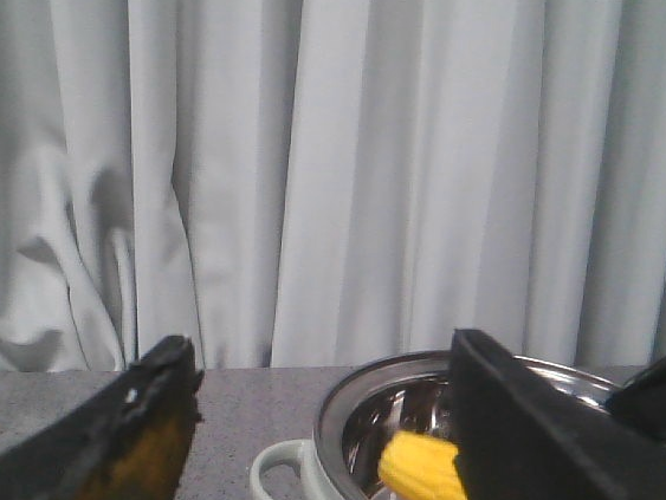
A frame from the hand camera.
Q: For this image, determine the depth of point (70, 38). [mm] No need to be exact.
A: around 622 mm
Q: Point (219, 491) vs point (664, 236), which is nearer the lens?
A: point (219, 491)
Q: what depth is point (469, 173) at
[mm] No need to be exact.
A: around 696 mm
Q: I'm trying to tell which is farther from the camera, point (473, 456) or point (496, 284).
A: point (496, 284)
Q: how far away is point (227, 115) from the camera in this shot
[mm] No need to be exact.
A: around 671 mm
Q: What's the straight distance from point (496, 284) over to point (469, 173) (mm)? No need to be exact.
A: around 147 mm
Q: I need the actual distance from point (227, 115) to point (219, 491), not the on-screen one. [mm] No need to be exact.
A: around 399 mm
